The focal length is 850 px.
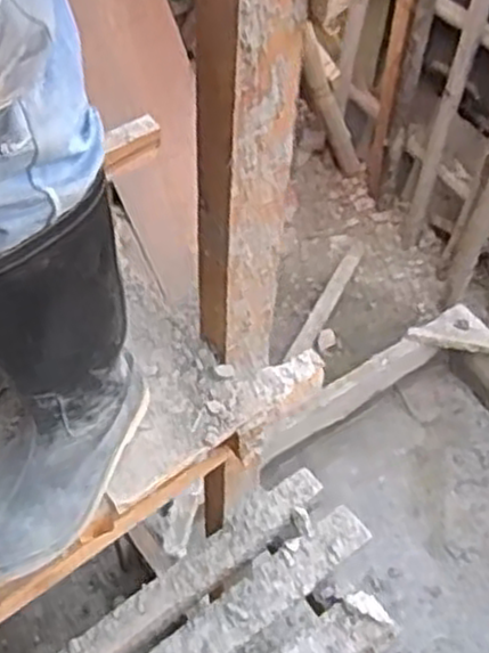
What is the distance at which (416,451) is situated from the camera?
9.457 ft

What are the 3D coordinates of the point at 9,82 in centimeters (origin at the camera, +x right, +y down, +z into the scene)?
(-13.6, -14.1, 49.2)

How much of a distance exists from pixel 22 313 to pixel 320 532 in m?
0.784

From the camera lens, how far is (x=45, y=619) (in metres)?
2.393

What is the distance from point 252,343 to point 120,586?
6.045ft

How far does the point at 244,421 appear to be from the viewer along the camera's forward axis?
88.4 centimetres

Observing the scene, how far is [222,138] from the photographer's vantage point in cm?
69.1

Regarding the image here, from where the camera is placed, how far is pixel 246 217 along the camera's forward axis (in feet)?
2.495

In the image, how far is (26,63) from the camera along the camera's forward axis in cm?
49.0

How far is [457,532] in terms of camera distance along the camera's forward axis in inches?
107.33

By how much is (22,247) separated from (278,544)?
2.770ft

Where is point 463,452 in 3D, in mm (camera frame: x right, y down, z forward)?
(720, 424, 2875)

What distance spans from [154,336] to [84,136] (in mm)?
393

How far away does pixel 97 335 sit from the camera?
0.682m

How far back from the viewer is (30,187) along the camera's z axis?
1.784ft

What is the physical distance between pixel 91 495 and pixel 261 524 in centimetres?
50.4

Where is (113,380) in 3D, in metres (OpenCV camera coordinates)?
(-0.119, 0.049, 0.759)

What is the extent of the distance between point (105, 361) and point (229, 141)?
20.8 cm
